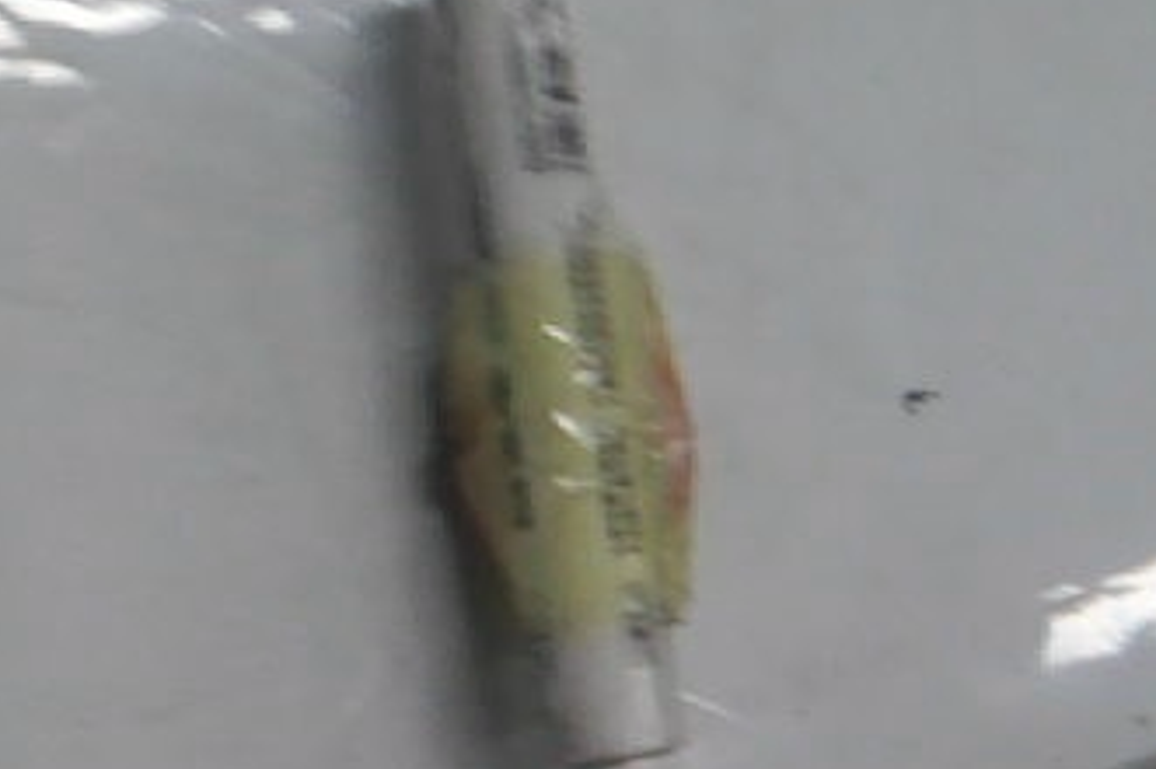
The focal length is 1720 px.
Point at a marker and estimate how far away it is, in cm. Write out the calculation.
Location: (567, 400)
Opposite edges: (454, 451), (681, 394)
Size in the image = sqrt((681 - 454)^2 + (451 - 394)^2) = 234 px
Physical size ≈ 2.6 cm
Distance = focal length * physical size / size in the image = 1720 * 2.6 / 234 = 19.1 cm
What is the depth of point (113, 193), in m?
0.197
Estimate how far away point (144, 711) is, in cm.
19.2
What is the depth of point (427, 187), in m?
0.210
